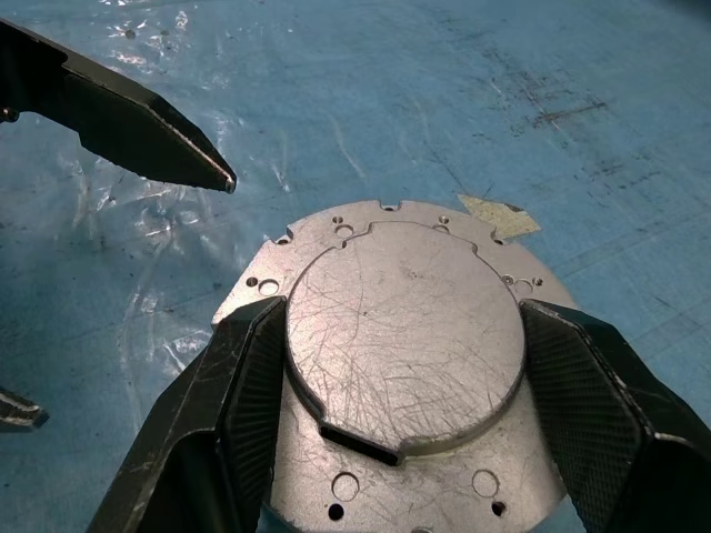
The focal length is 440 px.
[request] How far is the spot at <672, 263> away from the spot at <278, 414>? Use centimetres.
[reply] about 18.0 cm
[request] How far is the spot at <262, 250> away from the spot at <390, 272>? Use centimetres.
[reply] about 3.6 cm
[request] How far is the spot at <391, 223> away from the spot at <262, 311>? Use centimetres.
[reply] about 4.5 cm
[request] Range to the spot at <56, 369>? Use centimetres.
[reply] about 13.4 cm
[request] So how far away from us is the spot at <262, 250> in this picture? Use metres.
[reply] about 0.119 m
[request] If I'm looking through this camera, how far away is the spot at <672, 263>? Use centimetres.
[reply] about 18.3 cm
